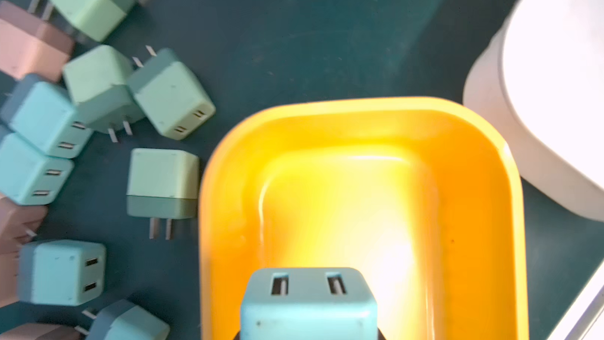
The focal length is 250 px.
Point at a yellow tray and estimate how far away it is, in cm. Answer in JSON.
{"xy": [380, 187], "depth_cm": 18.3}
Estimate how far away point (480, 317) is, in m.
0.142
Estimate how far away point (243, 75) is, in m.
0.194
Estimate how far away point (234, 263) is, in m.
0.156
